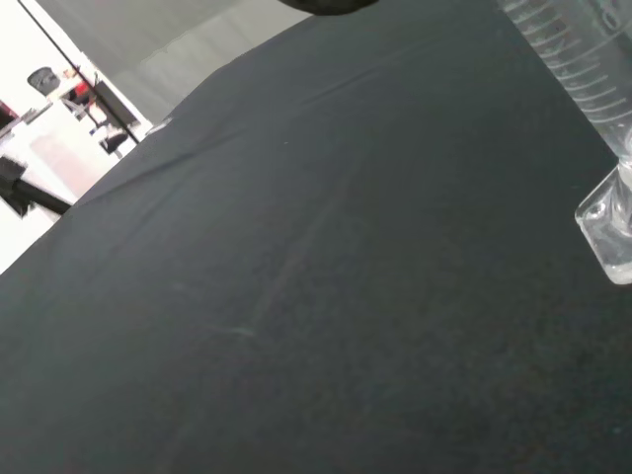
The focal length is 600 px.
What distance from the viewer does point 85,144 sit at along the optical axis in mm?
2390

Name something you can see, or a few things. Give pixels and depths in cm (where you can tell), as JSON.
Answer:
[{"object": "cylinder", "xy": [589, 61]}, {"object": "black cloth", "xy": [296, 277], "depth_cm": 27.2}]

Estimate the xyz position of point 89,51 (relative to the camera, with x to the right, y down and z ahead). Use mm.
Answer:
(-786, -639, 2086)

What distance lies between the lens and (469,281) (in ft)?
0.661

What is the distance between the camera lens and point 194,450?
0.710 feet

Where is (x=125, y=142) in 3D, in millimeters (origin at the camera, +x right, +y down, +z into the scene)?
(-1032, -511, 3247)

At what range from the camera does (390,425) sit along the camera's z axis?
17.3 centimetres

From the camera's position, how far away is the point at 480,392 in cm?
16.4

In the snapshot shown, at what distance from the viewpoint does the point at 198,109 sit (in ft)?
2.429

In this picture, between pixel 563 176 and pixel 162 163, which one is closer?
pixel 563 176

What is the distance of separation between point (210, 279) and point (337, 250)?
87 millimetres

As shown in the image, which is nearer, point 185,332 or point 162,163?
point 185,332

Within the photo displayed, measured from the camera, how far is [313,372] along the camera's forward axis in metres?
0.211

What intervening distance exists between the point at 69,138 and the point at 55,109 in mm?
162

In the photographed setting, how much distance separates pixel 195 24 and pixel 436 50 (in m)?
1.606

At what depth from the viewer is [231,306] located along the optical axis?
0.286 metres

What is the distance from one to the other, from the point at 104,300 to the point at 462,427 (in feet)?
0.972

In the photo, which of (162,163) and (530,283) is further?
(162,163)
